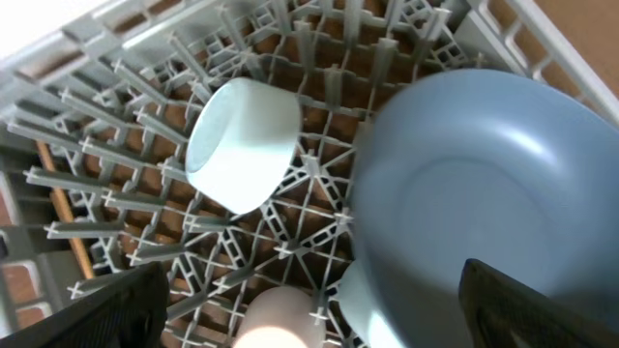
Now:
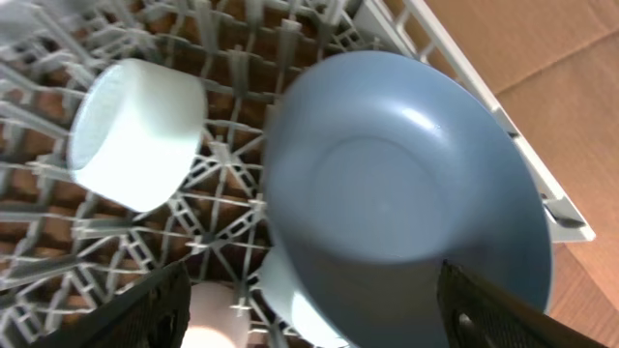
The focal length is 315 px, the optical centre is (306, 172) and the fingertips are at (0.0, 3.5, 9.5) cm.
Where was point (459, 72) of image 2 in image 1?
[583, 86]
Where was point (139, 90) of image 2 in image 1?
[246, 106]
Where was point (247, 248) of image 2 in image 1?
[328, 259]
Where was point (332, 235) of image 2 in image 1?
[417, 258]
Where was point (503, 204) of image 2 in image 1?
out of view
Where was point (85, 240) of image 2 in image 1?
[191, 233]
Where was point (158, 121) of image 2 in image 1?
[259, 134]
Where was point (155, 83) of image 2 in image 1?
[259, 100]
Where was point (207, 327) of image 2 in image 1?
[284, 328]
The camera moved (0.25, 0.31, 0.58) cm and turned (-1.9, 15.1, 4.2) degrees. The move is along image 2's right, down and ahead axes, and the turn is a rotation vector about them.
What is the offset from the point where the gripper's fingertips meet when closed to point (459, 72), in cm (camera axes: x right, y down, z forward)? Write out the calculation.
In image 1: (583, 86)
Lens distortion: small
With the camera's turn undone = (583, 86) rotated by (1.9, -15.1, -4.2) degrees = (457, 75)
Disparity in y = 75 - 72 = 3 px, too small to triangulate
Estimated depth ≈ 27.6 cm
Right of the camera ≈ 13.6 cm
Down from the camera ≈ -8.9 cm
Offset = (right, down, depth) - fingertips = (13.6, -8.9, 27.6) - (0.0, 3.5, 9.5) = (13.6, -12.4, 18.1) cm
Between the fingers? no
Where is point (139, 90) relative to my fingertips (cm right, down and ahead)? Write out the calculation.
In image 1: (246, 106)
Lens distortion: small
With the camera's turn undone = (246, 106) rotated by (1.9, -15.1, -4.2) degrees = (147, 96)
Disparity in x = 147 - 139 = 8 px, too small to triangulate
Estimated depth ≈ 20.5 cm
Right of the camera = (x - centre x) · depth / focal length = (139 - 306) · 20.5 / 315 = -10.9 cm
Down from the camera = (y - centre y) · depth / focal length = (90 - 172) · 20.5 / 315 = -5.3 cm
Offset = (right, down, depth) - fingertips = (-10.9, -5.3, 20.5) - (0.0, 3.5, 9.5) = (-10.9, -8.8, 11.0) cm
Between the fingers? no
